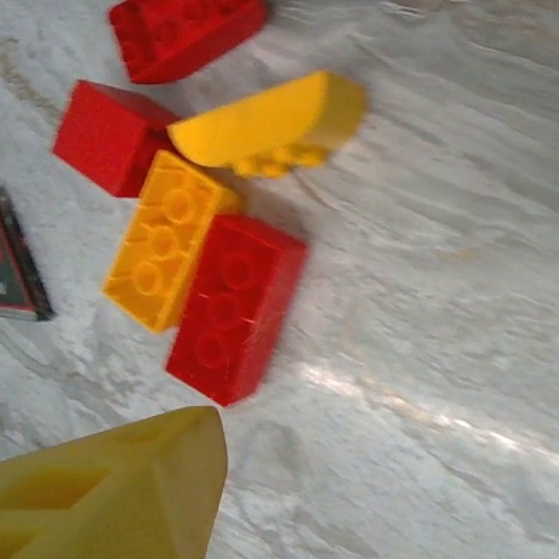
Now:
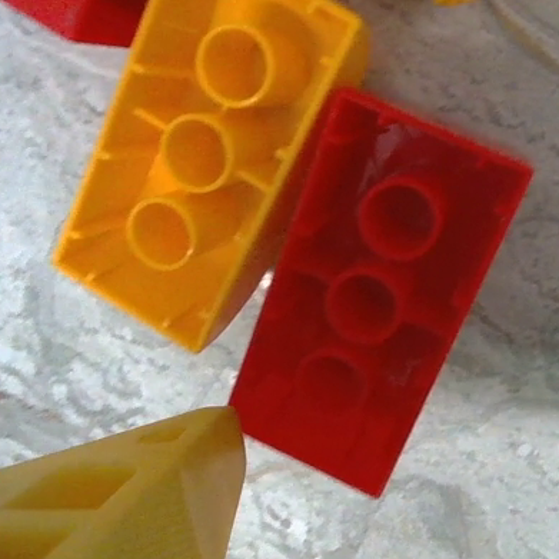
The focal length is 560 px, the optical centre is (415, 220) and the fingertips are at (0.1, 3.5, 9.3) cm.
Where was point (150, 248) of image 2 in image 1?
[142, 285]
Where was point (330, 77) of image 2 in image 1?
[209, 212]
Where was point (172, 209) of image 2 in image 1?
[152, 267]
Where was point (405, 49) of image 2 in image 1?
[260, 196]
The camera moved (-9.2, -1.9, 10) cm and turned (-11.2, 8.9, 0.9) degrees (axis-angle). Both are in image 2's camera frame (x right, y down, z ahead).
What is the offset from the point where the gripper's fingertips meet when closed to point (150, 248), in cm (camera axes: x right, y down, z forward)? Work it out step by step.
Same point in image 1: (142, 285)
Lens distortion: small
Without the rotation = (142, 285) rotated by (11.2, -8.9, -0.9) degrees = (26, 181)
Parallax in x = 26 - 150 = -124 px
Pixels from centre = 26 - 415 = -389 px
Depth = (focal length * move right - pixels from centre * move ahead) / parallax = (560 * (-9.2) - (-389) * 10) / (-124) = (-5152 - (-3890)) / (-124) = -1262 / (-124) = 10.2 cm
Right of the camera = (x - centre x) * depth / focal length = (150 - 415) * 10.2 / 560 = -4.8 cm
Down from the camera = (y - centre y) * depth / focal length = (248 - 220) * 10.2 / 560 = 0.5 cm
Offset = (right, down, depth) - fingertips = (-4.8, 0.5, 10.2) - (0.1, 3.5, 9.3) = (-4.9, -3.0, 0.9) cm
Would the fingertips close on that exact spot? no
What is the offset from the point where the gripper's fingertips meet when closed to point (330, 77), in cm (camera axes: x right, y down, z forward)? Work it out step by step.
Same point in image 1: (209, 212)
Lens distortion: small
Without the rotation = (209, 212) rotated by (11.2, -8.9, -0.9) degrees = (96, 100)
Parallax in x = 96 - 330 = -234 px
Pixels from centre = 96 - 415 = -319 px
Depth = (focal length * move right - pixels from centre * move ahead) / parallax = (560 * (-9.2) - (-319) * 10) / (-234) = (-5152 - (-3190)) / (-234) = -1962 / (-234) = 8.4 cm
Right of the camera = (x - centre x) * depth / focal length = (330 - 415) * 8.4 / 560 = -1.3 cm
Down from the camera = (y - centre y) * depth / focal length = (77 - 220) * 8.4 / 560 = -2.1 cm
Offset = (right, down, depth) - fingertips = (-1.3, -2.1, 8.4) - (0.1, 3.5, 9.3) = (-1.4, -5.6, -0.9) cm
Would the fingertips close on that exact spot? no
